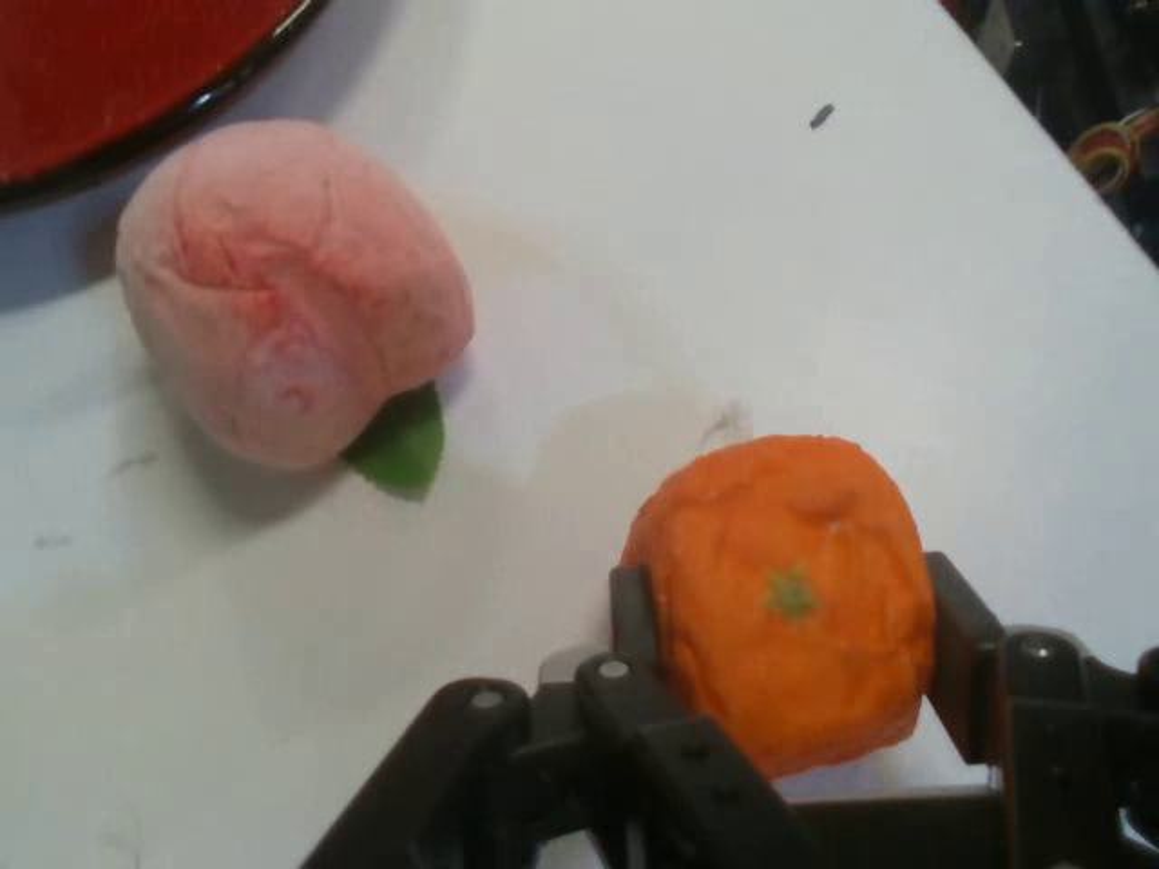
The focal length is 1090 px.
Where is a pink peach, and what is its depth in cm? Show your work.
Position in the image: (283, 286)
Endpoints: (178, 150), (383, 404)
Size in the image = √((383 - 178)² + (404 - 150)²) = 326 px
True size ≈ 6.5 cm
Depth = focal length × true size / size in the image = 1090 × 6.5 / 326 = 21.7 cm
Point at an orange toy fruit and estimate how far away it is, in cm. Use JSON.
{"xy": [786, 596], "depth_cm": 16.1}
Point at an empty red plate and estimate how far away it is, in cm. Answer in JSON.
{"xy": [109, 71], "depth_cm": 29.5}
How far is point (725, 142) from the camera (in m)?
0.284
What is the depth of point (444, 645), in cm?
24.4
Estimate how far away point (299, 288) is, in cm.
21.0
